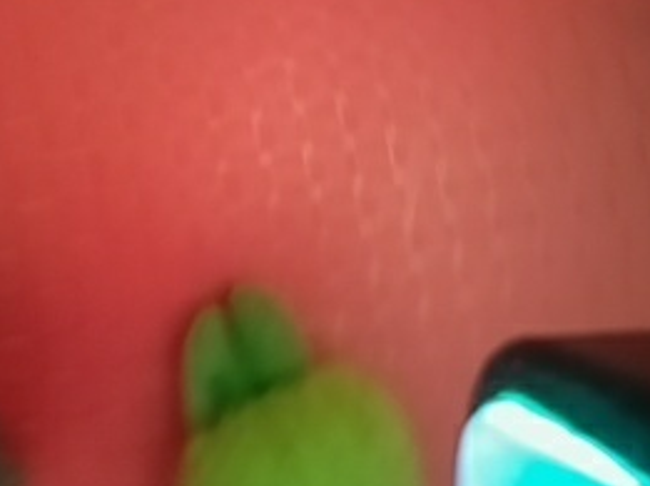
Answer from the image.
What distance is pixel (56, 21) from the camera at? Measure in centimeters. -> 15.6 centimetres.
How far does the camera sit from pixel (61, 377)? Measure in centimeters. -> 15.9 centimetres.
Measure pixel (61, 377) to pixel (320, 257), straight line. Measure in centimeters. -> 5.7 centimetres.
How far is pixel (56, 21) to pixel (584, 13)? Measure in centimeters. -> 10.8 centimetres.
